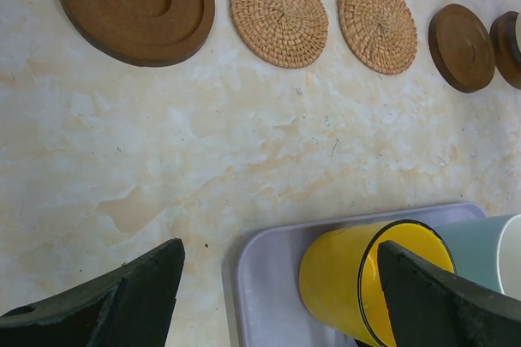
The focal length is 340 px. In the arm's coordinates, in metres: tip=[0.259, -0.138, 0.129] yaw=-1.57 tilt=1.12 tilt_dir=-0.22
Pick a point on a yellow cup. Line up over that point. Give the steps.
Yellow cup: at (339, 283)
Spot straight below the gripper: (218, 260)
Offset right in the image ≈ 0.065 m
Offset up in the image ≈ -0.016 m
Image right, in the arm's axes = (cos(yaw), sin(yaw)) = (cos(-1.57), sin(-1.57)) = (0.001, -1.000)
Image up, in the arm's axes = (-sin(yaw), cos(yaw)) = (1.000, 0.001)
Move = offset right × image right + offset up × image up = 0.065 × (0.001, -1.000) + (-0.016) × (1.000, 0.001) = (-0.016, -0.065) m
Goal = tip + move = (0.259, -0.138) + (-0.016, -0.065) = (0.243, -0.203) m
Distance to move = √((-0.016)² + (-0.065)²) = 0.067 m
Lined up to begin with (within 0.02 m)? 0.067 ≥ 0.02, so no
